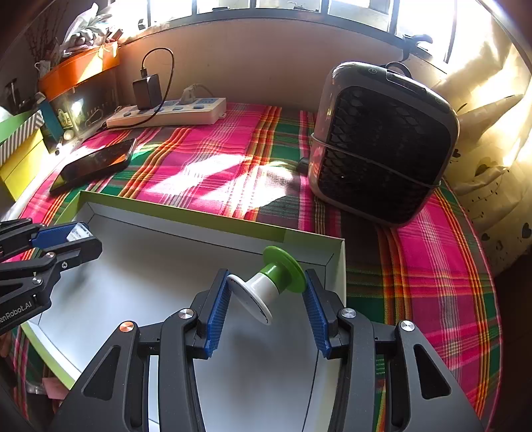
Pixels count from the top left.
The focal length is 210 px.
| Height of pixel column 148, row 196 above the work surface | 0.0 inches |
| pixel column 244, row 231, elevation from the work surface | 1.0 inches |
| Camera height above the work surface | 5.3 inches |
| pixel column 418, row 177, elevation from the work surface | 2.7 inches |
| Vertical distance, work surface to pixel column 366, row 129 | 3.4 inches |
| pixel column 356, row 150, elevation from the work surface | 2.7 inches |
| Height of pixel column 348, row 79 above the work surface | 4.6 inches |
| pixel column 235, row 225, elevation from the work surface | 1.2 inches |
